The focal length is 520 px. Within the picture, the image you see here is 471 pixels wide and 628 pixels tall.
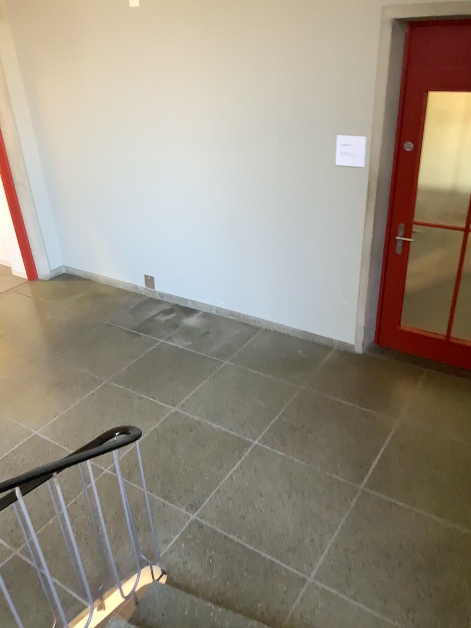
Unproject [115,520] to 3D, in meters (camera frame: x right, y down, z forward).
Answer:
(-0.65, 1.16, 2.84)

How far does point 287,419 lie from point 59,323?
2.52m

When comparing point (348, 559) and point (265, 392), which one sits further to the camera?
point (265, 392)

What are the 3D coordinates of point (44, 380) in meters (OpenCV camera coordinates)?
(-1.51, 0.58, 4.14)

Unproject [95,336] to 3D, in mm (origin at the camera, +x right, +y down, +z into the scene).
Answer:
(-1258, 262, 4719)

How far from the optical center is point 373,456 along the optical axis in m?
3.26

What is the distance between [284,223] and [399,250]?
3.00 feet

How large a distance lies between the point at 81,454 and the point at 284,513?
1433 millimetres

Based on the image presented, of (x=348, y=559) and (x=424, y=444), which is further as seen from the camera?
(x=424, y=444)

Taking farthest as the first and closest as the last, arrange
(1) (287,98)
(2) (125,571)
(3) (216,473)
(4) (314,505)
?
1. (1) (287,98)
2. (3) (216,473)
3. (4) (314,505)
4. (2) (125,571)

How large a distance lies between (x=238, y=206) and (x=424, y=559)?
9.46 feet

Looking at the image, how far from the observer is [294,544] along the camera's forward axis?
273 centimetres

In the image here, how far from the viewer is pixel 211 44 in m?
3.86

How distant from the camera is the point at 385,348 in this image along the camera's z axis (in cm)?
426

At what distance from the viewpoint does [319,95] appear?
3.57 meters

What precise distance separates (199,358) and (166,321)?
715 millimetres

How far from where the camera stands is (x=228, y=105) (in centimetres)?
399

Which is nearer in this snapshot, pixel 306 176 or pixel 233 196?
pixel 306 176

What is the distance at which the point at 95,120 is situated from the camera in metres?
4.86

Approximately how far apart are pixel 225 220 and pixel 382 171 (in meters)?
1.40

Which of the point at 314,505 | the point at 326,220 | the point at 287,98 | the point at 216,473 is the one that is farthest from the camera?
the point at 326,220

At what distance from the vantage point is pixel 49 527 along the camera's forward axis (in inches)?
114

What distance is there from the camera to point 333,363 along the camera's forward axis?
13.7 feet
